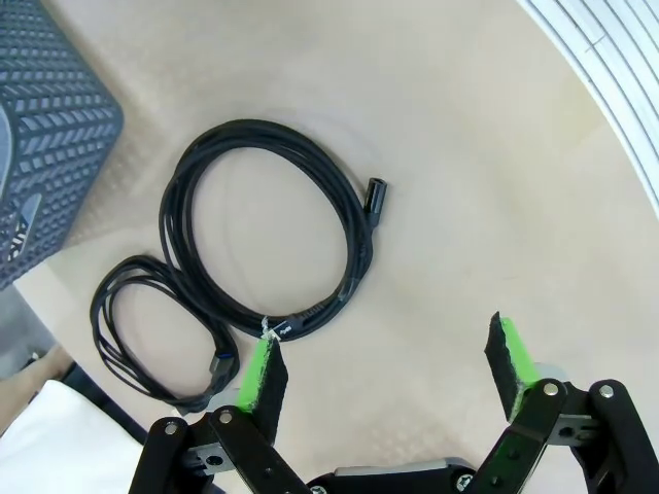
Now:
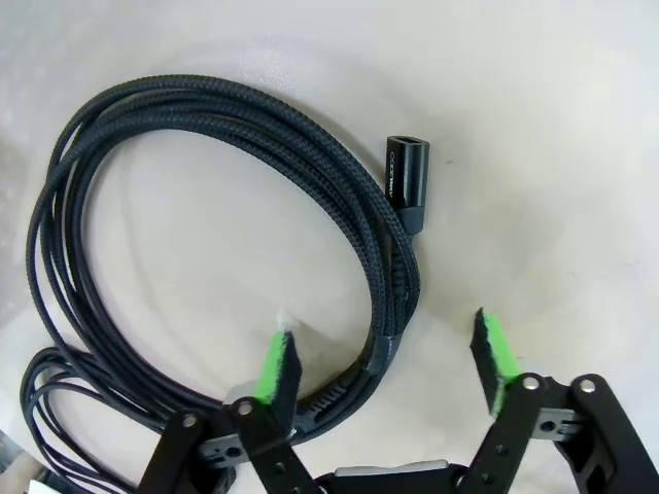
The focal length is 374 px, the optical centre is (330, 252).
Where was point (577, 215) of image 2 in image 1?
[471, 237]
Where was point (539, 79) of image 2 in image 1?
[457, 160]
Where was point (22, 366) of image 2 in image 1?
[101, 269]
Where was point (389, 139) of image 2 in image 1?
[370, 179]
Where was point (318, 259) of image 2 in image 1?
[325, 231]
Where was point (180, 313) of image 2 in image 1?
[241, 246]
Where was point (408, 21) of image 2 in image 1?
[392, 121]
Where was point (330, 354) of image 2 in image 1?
[320, 287]
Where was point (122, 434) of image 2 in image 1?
[165, 328]
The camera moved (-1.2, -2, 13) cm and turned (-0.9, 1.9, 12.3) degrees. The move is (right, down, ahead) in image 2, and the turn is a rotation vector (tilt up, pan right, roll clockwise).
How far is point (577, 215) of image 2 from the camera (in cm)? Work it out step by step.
Same point in image 1: (471, 237)
Lens distortion: too large to triangulate
Depth by eye: about 12.7 cm
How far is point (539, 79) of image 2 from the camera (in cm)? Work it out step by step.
Same point in image 1: (457, 160)
Lens distortion: too large to triangulate
Depth by eye: about 10.8 cm
